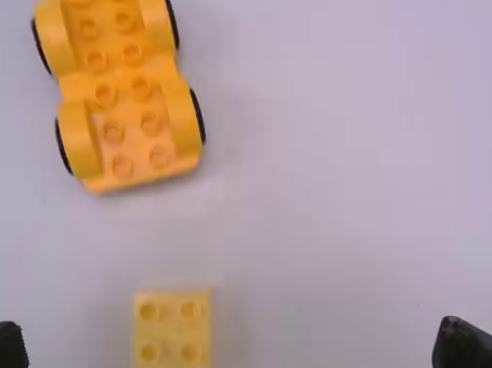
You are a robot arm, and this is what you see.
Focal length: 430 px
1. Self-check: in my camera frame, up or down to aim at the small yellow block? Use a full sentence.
For the jaws to point directly at the small yellow block, the camera frame direction is down.
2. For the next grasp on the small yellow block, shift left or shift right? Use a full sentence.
From the hand's current position, the small yellow block is to the left.
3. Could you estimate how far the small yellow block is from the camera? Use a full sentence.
The range from the camera to the small yellow block is 16.6 cm.
